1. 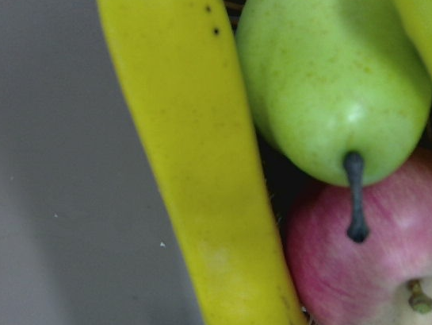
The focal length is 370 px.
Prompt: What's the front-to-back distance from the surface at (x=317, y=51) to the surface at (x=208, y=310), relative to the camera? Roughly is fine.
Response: approx. 4 cm

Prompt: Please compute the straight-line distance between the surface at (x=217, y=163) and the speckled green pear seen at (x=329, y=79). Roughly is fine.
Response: approx. 4 cm

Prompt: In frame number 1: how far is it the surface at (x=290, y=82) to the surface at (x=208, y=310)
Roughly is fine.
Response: approx. 9 cm

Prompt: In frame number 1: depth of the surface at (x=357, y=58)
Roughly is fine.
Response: approx. 9 cm

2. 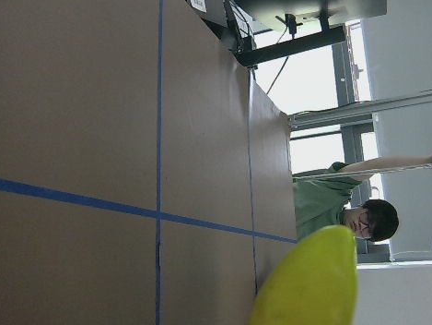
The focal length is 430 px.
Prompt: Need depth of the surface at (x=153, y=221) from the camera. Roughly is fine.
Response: approx. 59 cm

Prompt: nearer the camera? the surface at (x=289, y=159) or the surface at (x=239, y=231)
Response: the surface at (x=239, y=231)

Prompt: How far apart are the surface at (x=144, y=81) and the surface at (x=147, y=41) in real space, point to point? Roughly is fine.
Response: approx. 7 cm

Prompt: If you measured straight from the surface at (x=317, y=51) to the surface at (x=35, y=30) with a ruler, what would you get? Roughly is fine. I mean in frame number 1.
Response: approx. 14 cm

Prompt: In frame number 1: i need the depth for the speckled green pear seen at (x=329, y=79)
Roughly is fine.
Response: approx. 9 cm

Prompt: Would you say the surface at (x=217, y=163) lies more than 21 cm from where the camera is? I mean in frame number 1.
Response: no

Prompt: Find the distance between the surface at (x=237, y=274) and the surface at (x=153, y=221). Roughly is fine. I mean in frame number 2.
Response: approx. 32 cm

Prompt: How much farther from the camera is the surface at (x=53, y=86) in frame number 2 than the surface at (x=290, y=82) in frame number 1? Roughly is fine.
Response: 35 cm

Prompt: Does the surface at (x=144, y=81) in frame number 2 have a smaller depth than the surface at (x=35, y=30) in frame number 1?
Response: no

